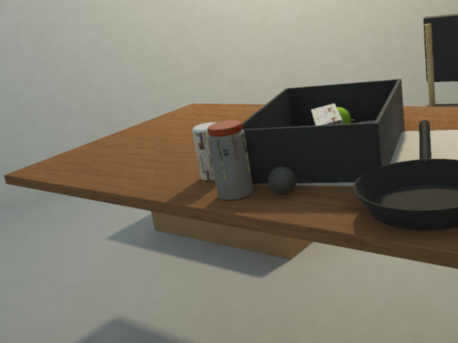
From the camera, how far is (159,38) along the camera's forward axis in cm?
361.9

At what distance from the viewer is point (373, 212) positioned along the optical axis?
0.965m

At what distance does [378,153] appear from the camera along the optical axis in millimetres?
1121

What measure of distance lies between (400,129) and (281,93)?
312 millimetres

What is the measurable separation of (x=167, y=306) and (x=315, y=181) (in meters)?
1.218

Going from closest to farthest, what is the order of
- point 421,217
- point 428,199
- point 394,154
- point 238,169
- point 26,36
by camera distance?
point 421,217 → point 428,199 → point 238,169 → point 394,154 → point 26,36

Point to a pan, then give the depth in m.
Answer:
[413,190], 1.064 m

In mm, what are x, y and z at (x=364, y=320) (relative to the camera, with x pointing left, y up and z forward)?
(-452, -497, 1939)

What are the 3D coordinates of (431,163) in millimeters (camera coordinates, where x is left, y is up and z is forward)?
(-377, 15, 1084)

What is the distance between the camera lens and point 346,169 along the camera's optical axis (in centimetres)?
115.6

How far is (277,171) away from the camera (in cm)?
113.9

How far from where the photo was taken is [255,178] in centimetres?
123.8

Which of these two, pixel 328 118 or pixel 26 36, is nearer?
pixel 328 118

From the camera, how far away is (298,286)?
2210 mm

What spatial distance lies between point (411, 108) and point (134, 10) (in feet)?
7.690

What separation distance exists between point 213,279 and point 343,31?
2167mm

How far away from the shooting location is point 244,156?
1.155m

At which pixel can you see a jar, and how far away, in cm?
(230, 160), 114.1 cm

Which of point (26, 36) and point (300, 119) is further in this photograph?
point (26, 36)
